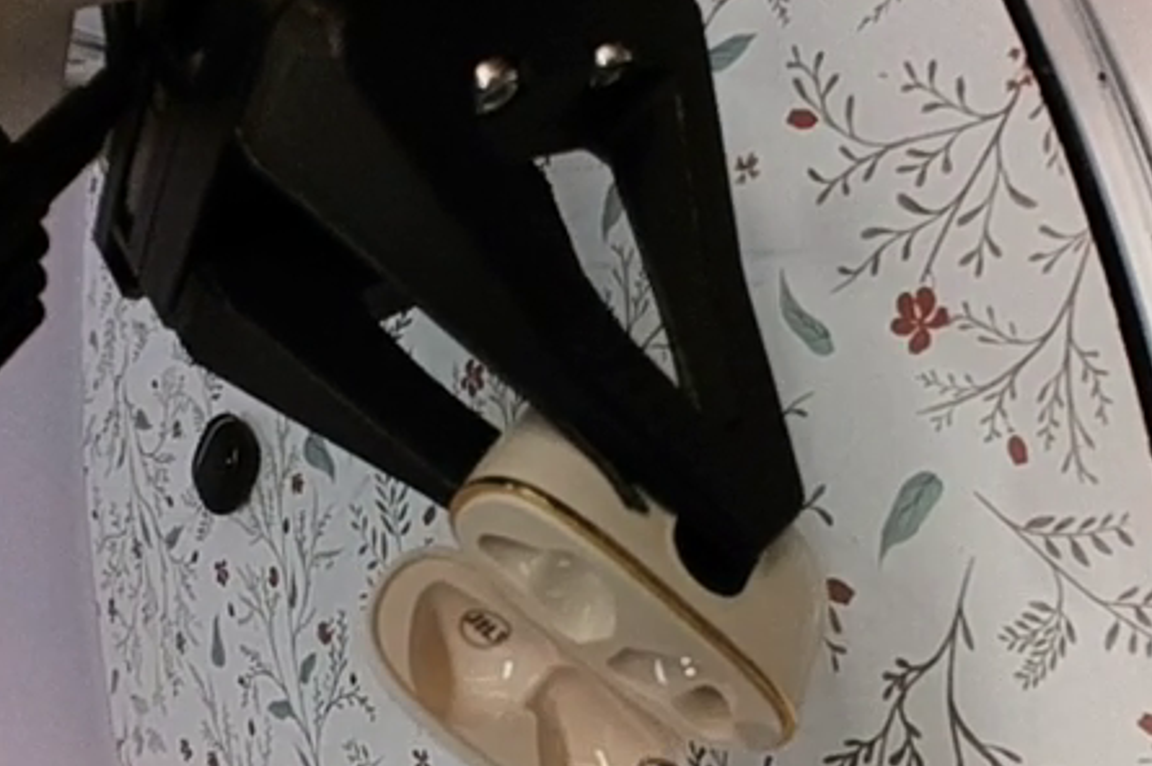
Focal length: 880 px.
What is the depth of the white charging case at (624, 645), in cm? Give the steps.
True span ~ 4.9 cm
Edge pixels: (459, 549), (786, 739)
Span in pixels = sqrt((786 - 459)**2 + (739 - 549)**2) = 378 px
Depth = focal length * true span / span in pixels = 880 * 4.9 / 378 = 11.4 cm
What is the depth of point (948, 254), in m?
0.246
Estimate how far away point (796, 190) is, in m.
0.276
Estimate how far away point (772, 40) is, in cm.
28.3
